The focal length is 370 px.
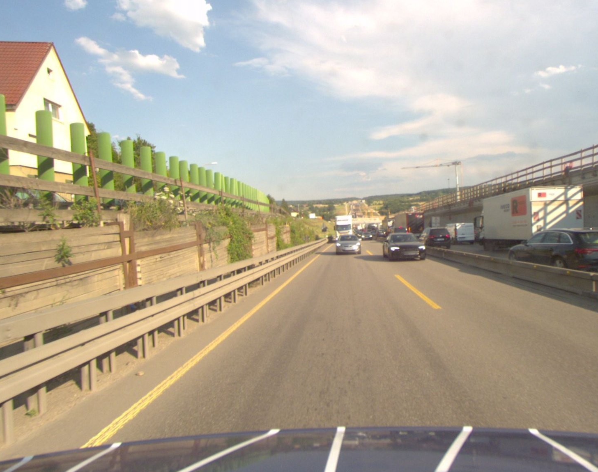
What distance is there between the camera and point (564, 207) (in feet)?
53.3

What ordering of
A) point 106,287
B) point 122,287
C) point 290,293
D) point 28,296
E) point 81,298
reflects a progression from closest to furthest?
point 28,296 → point 81,298 → point 106,287 → point 122,287 → point 290,293

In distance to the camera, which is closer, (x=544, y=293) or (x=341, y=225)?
(x=544, y=293)

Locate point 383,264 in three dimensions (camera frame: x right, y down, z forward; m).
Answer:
(4.32, 1.42, 18.07)

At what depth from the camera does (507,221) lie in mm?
19443

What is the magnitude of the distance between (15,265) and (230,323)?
12.6ft

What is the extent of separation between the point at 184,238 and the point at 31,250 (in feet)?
12.7

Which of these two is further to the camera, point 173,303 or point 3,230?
point 173,303

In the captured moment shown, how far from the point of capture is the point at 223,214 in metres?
12.0

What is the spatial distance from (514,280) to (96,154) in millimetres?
10856

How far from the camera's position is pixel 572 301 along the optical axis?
756cm

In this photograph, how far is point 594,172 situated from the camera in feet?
67.1

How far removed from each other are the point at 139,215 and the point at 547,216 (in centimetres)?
1726

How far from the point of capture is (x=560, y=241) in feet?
33.1

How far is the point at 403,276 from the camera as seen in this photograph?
13.3 m

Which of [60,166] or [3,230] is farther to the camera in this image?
[60,166]

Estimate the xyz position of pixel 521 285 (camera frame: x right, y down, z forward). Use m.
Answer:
(6.24, 1.40, 9.72)

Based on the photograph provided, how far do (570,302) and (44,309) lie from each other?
9.23 meters

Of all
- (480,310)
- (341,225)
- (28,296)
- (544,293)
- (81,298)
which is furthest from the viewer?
(341,225)

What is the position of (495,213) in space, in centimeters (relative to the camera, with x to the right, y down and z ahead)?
(1176, -135, 2095)

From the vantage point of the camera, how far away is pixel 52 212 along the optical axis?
526 cm

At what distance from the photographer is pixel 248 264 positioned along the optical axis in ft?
35.9

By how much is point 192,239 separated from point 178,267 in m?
0.96
